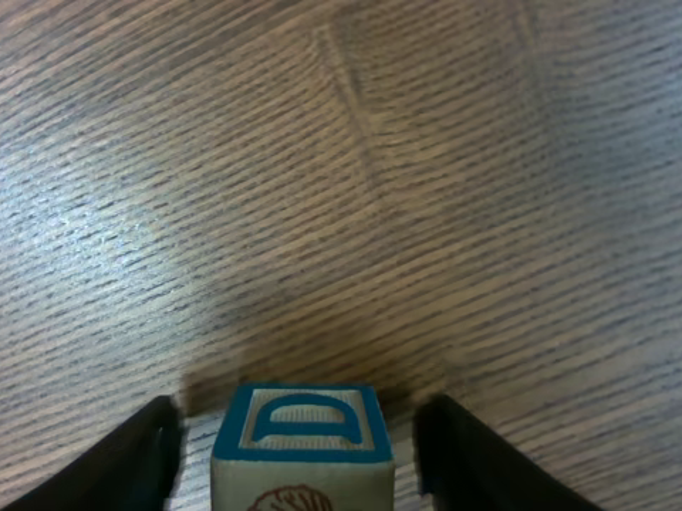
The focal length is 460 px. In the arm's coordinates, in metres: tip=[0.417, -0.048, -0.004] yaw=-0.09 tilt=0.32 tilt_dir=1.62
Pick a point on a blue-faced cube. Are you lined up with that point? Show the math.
Blue-faced cube: at (303, 460)
Going straight down, the gripper lands at: (301, 419)
Gap right in the image ≈ 0.001 m
Gap up in the image ≈ 0.007 m (as if seen from straight overhead; perspective puts the point's pixel below the landing spot)
Image right, in the arm's axes = (cos(yaw), sin(yaw)) = (cos(-0.09), sin(-0.09)) = (0.996, -0.090)
Image up, in the arm's axes = (-sin(yaw), cos(yaw)) = (0.090, 0.996)
Move = gap right × image right + gap up × image up = 0.001 × (0.996, -0.090) + 0.007 × (0.090, 0.996) = (0.002, 0.007) m
Target = tip + move = (0.417, -0.048) + (0.002, 0.007) = (0.419, -0.041) m
Length of the move = √(0.002² + 0.007²) = 0.007 m
Lined up (within 0.02 m)? 0.007 < 0.02, so yes
